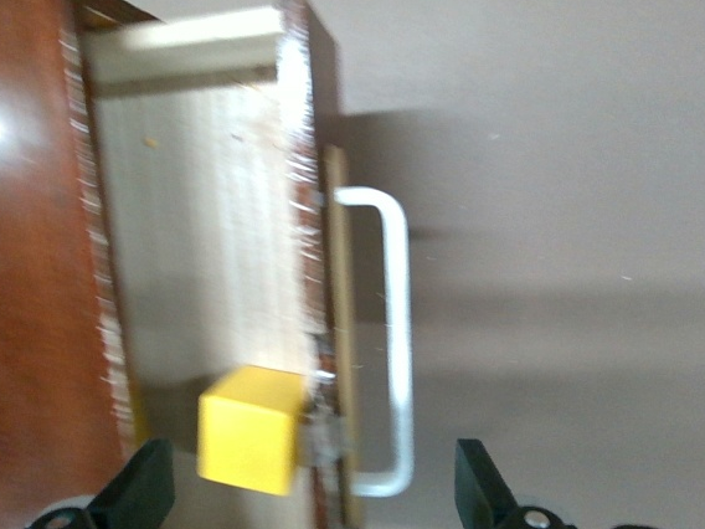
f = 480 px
Input: Estimate how far from the lens the yellow block at pixel 252,427 is.
Output: about 24.1 centimeters
Input: What's the z-distance of the spot at 428,169 from the camera?
Output: about 37.3 centimeters
Input: Which is farther away in this picture, the spot at 307,348 or the spot at 485,335?
Output: the spot at 485,335
Input: Which has more distance from the camera: the spot at 617,389 or the spot at 132,175?
Output: the spot at 617,389
Input: Can you tell how far the spot at 525,494 is from the camera?
Output: about 40.2 centimeters
Input: Is the camera more than 60 centimeters away from the spot at 452,62? True or false?
Output: false
Input: For the log: distance between the spot at 452,62 and the yellow block at pixel 252,427?
Output: about 28.6 centimeters
